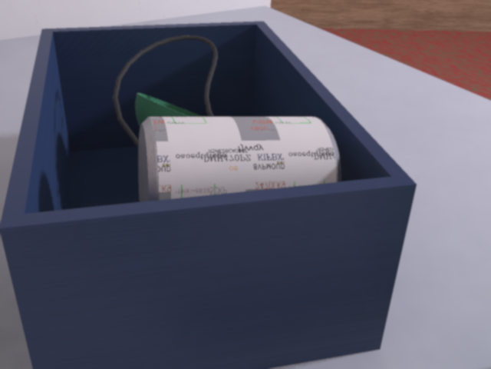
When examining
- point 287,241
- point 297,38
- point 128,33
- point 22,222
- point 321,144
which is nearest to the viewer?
point 22,222

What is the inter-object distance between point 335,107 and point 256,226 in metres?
0.126

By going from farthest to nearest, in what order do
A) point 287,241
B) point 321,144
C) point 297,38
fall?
point 297,38, point 321,144, point 287,241

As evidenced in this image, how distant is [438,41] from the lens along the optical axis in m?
3.575

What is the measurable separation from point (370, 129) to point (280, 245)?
14.29 inches

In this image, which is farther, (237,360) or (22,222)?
(237,360)

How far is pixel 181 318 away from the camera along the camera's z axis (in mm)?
299

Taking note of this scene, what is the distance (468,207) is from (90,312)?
0.346 meters

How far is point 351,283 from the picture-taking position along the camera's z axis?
0.316 meters

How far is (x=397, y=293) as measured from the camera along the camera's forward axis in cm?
39.7

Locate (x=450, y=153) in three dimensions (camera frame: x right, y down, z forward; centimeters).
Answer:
(20.9, -3.2, 57.8)

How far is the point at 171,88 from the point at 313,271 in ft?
0.962

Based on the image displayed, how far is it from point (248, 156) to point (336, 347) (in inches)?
5.08

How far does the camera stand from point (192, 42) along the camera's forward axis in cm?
52.2

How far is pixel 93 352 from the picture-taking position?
0.974 feet

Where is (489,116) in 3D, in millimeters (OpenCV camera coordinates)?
(283, -79, 660)

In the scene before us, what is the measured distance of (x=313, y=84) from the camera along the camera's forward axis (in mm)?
403

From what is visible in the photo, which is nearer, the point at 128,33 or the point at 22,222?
the point at 22,222

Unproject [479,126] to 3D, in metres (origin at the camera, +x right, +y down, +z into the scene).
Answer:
(0.263, -0.065, 0.636)

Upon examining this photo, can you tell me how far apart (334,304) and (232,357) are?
6.6cm

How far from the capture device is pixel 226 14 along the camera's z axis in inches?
39.42

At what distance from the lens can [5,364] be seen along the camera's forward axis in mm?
333

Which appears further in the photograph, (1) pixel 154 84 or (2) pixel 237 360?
(1) pixel 154 84
